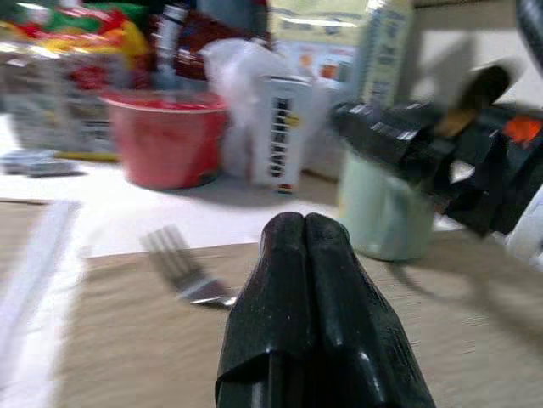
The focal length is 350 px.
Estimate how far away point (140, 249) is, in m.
0.25
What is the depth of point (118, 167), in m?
0.40
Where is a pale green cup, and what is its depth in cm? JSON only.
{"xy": [382, 213], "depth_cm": 23.8}
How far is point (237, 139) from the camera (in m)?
0.35
